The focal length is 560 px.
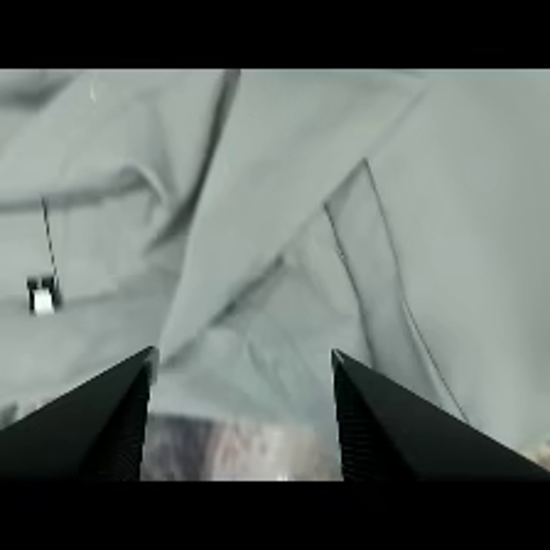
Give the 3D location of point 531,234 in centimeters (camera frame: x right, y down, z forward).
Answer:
(12.4, -3.0, 23.9)

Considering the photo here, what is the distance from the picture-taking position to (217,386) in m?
0.29

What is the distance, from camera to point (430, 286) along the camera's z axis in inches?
9.93

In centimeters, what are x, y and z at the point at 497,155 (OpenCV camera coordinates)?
(10.8, -6.2, 23.5)

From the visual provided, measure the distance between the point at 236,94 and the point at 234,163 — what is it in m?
0.03

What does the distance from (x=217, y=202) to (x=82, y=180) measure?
7.3 cm

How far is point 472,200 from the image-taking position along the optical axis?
241 mm

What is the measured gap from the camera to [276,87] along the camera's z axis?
0.25 meters

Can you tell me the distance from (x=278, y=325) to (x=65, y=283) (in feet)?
0.38

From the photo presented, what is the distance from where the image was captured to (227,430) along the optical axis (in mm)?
287

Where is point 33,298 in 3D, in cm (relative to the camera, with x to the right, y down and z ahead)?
(-11.0, -0.3, 30.2)

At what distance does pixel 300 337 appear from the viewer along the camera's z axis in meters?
0.28

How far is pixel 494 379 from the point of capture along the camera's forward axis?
252 mm

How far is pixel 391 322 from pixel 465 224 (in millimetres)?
54

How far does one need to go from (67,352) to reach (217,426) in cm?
9.0

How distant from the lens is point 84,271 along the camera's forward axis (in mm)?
296

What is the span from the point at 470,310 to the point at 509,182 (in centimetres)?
5.6

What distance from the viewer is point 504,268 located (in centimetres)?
24.4
